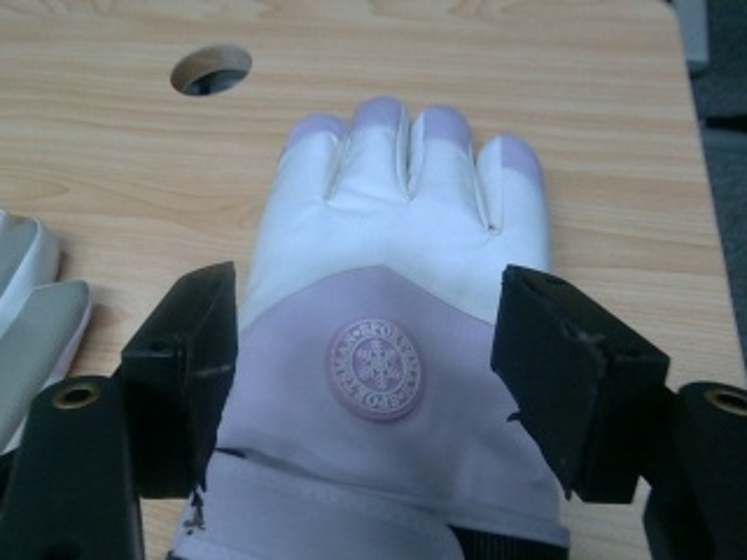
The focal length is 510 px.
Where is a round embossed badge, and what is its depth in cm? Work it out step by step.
Location: (374, 365)
Endpoints: (375, 320), (375, 418)
Apparent size = 418 - 320 = 98 px
True size ≈ 2.8 cm
Depth = focal length × true size / apparent size = 510 × 2.8 / 98 = 14.6 cm
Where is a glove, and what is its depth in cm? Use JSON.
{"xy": [377, 453], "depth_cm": 13.3}
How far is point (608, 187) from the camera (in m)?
0.216
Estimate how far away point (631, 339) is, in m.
0.071
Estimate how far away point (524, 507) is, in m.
0.125
